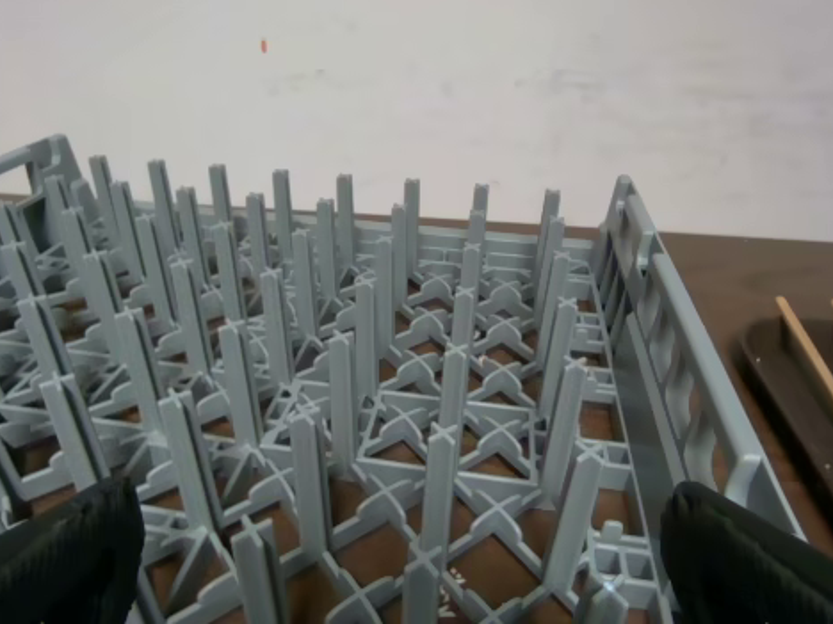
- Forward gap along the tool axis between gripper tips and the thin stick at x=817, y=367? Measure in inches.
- 9.8 in.
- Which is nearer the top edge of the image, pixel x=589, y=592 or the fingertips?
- The fingertips.
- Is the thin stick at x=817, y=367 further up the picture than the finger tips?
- Yes.
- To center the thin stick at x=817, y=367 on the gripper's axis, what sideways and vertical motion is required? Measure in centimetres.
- 27.0 cm right; 12.9 cm down.
